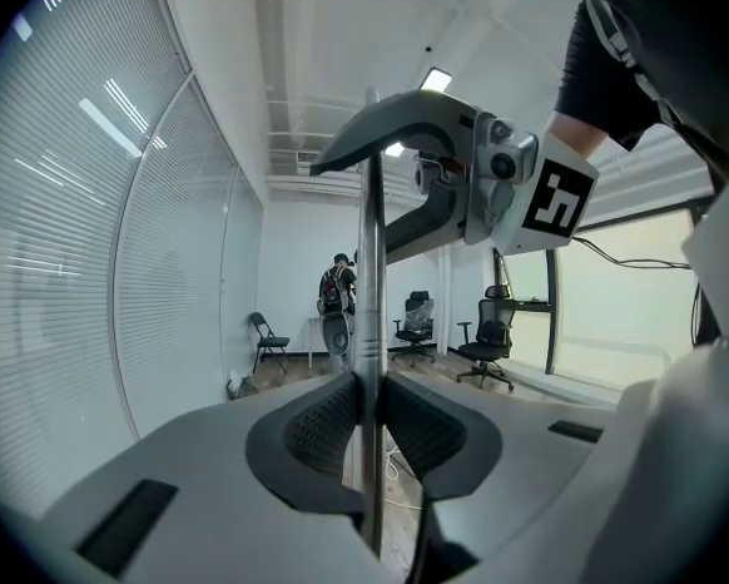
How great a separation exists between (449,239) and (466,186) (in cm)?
4.6

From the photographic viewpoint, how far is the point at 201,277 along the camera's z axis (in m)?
1.147

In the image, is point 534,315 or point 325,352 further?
point 325,352

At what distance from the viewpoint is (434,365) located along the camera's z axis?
2660mm

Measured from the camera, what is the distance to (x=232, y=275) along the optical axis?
1.704 metres

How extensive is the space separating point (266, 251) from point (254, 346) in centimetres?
140.4

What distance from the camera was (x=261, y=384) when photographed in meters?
1.933

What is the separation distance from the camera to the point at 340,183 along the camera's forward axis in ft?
8.545

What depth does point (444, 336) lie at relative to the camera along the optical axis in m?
3.096

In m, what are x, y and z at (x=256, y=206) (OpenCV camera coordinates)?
(-1.465, -1.141, 2.201)

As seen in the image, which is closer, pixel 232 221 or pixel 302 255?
pixel 232 221

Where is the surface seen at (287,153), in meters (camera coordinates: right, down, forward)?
(-1.185, -2.095, 2.349)

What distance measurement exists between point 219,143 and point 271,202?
1690mm

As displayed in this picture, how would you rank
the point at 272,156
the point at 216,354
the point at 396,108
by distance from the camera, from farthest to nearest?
the point at 272,156
the point at 216,354
the point at 396,108

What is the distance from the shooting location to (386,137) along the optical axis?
3.25 inches

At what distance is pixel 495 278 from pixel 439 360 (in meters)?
1.556

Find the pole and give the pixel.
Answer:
[372, 276]

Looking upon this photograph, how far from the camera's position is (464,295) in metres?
2.860
